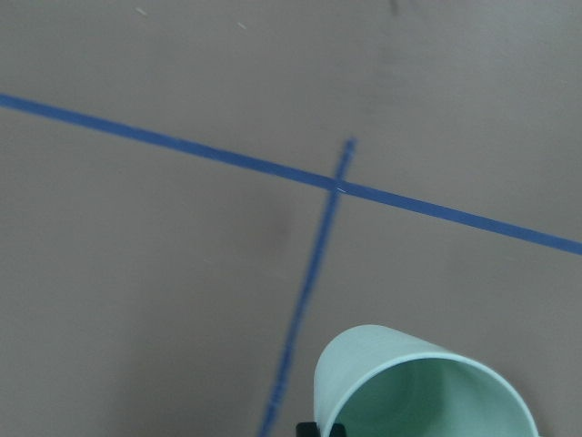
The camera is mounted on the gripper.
How far is the surface at (182,262) from where the picture was taken?
(a) 0.15 m
(b) 0.33 m
Answer:
b
The surface at (100,86): less than 0.14 m from camera?
(a) Yes
(b) No
Answer:
b
Report the depth value at the surface at (78,38).
(a) 0.31 m
(b) 0.13 m
(c) 0.20 m
Answer:
a
So how far away from us is the surface at (476,277) in this picture?
(a) 0.04 m
(b) 0.35 m
(c) 0.08 m
(d) 0.17 m
Answer:
b
0.6 m — is the surface at (252,373) closer than that to the camera?
(a) Yes
(b) No
Answer:
a
How distant is the surface at (252,373) from the surface at (100,86)?
(a) 0.13 m
(b) 0.87 m
(c) 0.46 m
(d) 0.25 m
Answer:
d
What's the z-distance of the surface at (561,221) from the camera?
(a) 0.35 m
(b) 0.24 m
(c) 0.52 m
Answer:
a
